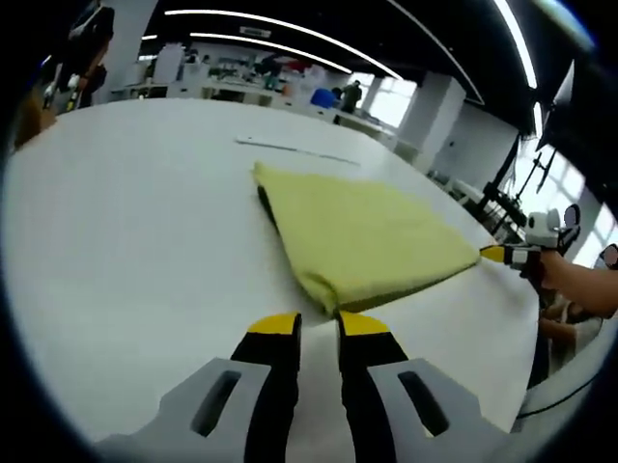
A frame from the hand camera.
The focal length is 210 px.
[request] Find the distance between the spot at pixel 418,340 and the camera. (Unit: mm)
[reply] 135 mm
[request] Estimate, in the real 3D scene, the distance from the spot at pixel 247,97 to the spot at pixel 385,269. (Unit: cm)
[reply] 458 cm
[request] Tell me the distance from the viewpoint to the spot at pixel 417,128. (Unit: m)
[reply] 3.45 m
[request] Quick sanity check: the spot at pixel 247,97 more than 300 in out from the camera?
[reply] nope
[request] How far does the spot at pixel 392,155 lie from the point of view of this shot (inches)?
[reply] 32 in
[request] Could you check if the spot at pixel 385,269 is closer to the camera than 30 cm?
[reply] yep
